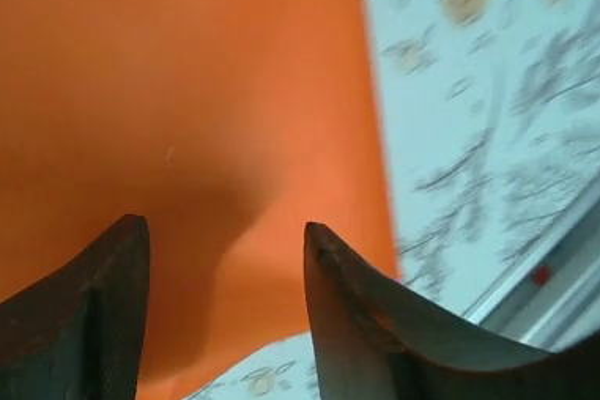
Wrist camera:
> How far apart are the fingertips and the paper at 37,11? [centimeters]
7.1
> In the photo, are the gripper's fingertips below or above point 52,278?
above
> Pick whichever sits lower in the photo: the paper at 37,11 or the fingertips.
the fingertips
